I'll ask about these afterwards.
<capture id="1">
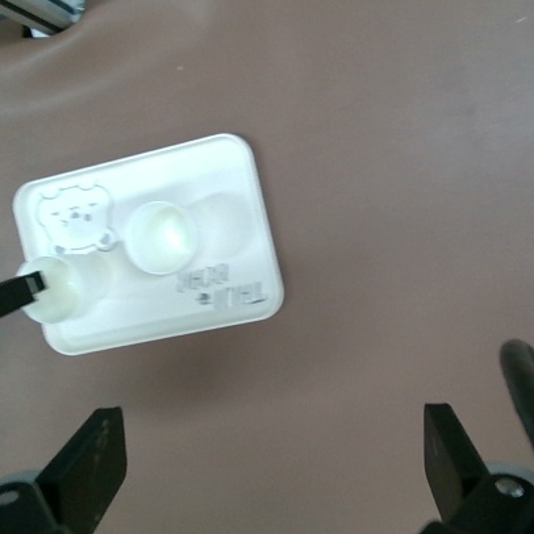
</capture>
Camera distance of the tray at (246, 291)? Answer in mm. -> 601 millimeters
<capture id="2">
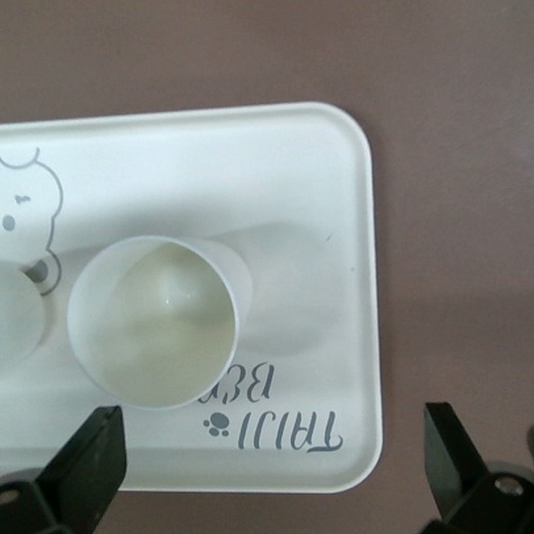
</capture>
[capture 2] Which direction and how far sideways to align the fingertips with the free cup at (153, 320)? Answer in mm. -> left: 75 millimeters
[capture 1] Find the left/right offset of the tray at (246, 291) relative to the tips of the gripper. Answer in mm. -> left: 56 millimeters
